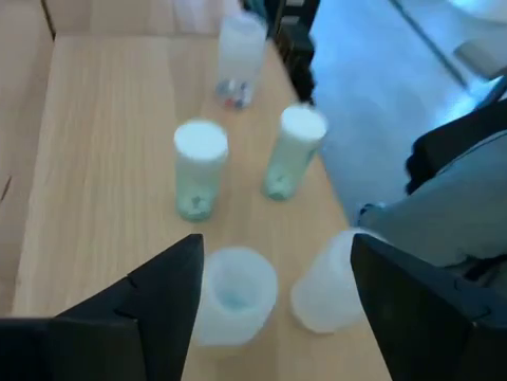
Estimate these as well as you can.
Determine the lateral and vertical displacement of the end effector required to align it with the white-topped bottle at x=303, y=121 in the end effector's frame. 22 millimetres right, then 28 millimetres up.
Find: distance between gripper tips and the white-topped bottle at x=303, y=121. About 104 millimetres.
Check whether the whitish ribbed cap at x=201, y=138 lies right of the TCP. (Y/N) N.
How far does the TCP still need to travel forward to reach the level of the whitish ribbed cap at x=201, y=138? About 73 millimetres.
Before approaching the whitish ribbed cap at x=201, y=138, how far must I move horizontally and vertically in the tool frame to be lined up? 32 millimetres left, then 23 millimetres up.
